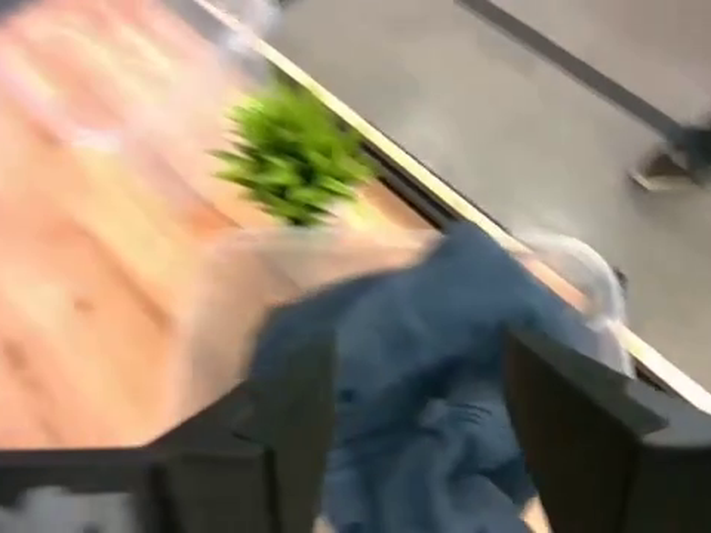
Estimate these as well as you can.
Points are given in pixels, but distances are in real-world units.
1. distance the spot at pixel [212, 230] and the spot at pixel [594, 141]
1.39 m
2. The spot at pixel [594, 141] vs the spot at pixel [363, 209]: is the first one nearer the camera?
no
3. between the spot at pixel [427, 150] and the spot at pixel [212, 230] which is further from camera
the spot at pixel [427, 150]
